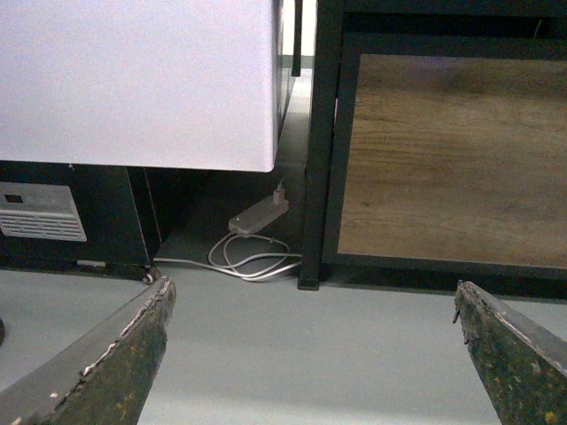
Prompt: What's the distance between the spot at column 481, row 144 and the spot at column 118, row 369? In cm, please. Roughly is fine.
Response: 71

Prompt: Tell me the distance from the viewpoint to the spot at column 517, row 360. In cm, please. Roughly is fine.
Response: 8

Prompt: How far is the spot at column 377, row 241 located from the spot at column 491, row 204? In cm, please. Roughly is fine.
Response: 23

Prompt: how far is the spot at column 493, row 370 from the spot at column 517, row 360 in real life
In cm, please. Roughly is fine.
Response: 1

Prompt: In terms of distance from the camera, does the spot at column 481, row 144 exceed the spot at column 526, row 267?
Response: Nope.

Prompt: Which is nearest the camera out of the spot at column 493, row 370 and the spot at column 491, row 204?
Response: spot at column 493, row 370

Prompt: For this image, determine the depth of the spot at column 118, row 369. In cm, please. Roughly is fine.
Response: 7

